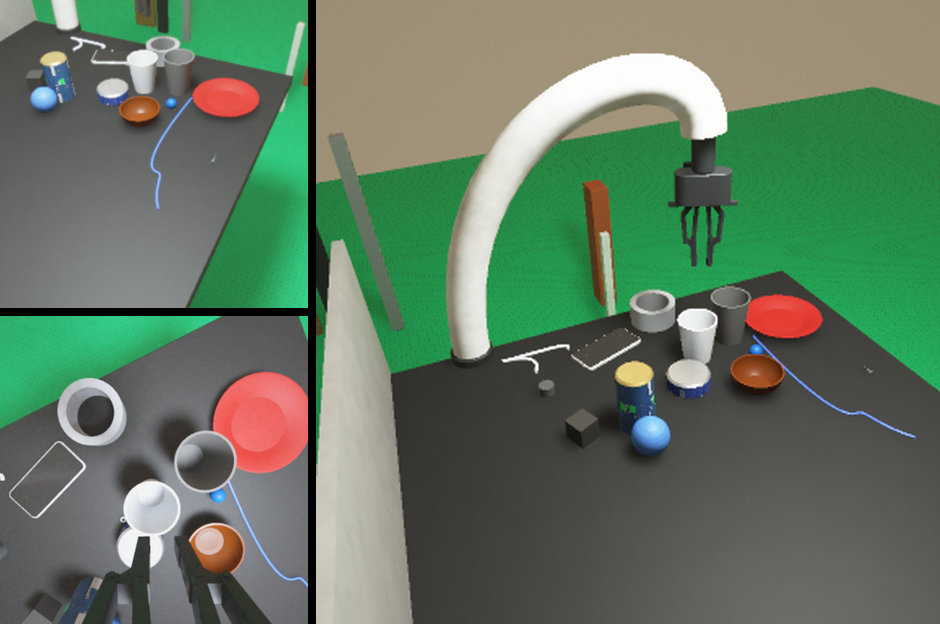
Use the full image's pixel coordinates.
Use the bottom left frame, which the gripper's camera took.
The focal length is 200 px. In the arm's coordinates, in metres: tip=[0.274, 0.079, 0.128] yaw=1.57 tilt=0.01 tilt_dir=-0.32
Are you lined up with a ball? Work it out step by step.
Ball: pixel (217, 496)
Where the gripper would land: (155, 488)
Gap right in the picture ≈ 0.109 m
Gap up in the picture ≈ -0.010 m
Picture right, in the arm's axes = (cos(yaw), sin(yaw)) = (cos(1.57), sin(1.57)) = (0.001, 1.000)
Picture up, in the arm's axes = (-sin(yaw), cos(yaw)) = (-1.000, 0.001)
Move = gap right * picture right + gap up * picture up = 0.109 * (0.001, 1.000) + (-0.010) * (-1.000, 0.001) = (0.010, 0.109) m
New position = tip + move = (0.274, 0.079) + (0.010, 0.109) = (0.284, 0.188) m
Length of the move = sqrt(0.010^2 + 0.109^2) = 0.109 m
Lined up (within 0.02 m)? 0.109 >= 0.02, so no
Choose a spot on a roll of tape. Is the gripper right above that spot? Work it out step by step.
Roll of tape: pixel (75, 401)
Where the gripper would land: (155, 488)
Gap right in the picture ≈ -0.132 m
Gap up in the picture ≈ 0.153 m
Picture right, in the arm's axes = (cos(yaw), sin(yaw)) = (cos(1.57), sin(1.57)) = (0.001, 1.000)
Picture up, in the arm's axes = (-sin(yaw), cos(yaw)) = (-1.000, 0.001)
Move = gap right * picture right + gap up * picture up = -0.132 * (0.001, 1.000) + 0.153 * (-1.000, 0.001) = (-0.153, -0.132) m
New position = tip + move = (0.274, 0.079) + (-0.153, -0.132) = (0.121, -0.053) m
Length of the move = sqrt((-0.153)^2 + (-0.132)^2) = 0.202 m
Lined up (within 0.02 m)? 0.202 >= 0.02, so no
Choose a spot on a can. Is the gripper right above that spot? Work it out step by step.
Can: pixel (129, 544)
Where the gripper would land: (155, 488)
Gap right in the picture ≈ -0.045 m
Gap up in the picture ≈ -0.094 m
Picture right, in the arm's axes = (cos(yaw), sin(yaw)) = (cos(1.57), sin(1.57)) = (0.001, 1.000)
Picture up, in the arm's axes = (-sin(yaw), cos(yaw)) = (-1.000, 0.001)
Move = gap right * picture right + gap up * picture up = -0.045 * (0.001, 1.000) + (-0.094) * (-1.000, 0.001) = (0.094, -0.045) m
New position = tip + move = (0.274, 0.079) + (0.094, -0.045) = (0.368, 0.034) m
Length of the move = sqrt(0.094^2 + (-0.045)^2) = 0.104 m
Lined up (within 0.02 m)? 0.104 >= 0.02, so no
